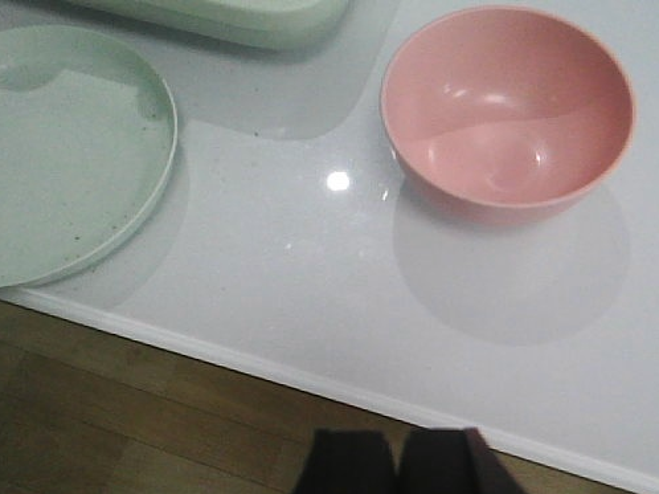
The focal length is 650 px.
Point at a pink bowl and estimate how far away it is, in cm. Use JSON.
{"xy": [508, 113], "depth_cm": 39.0}
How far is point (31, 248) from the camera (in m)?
0.369
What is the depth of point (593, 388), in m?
0.343
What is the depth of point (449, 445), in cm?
10.3
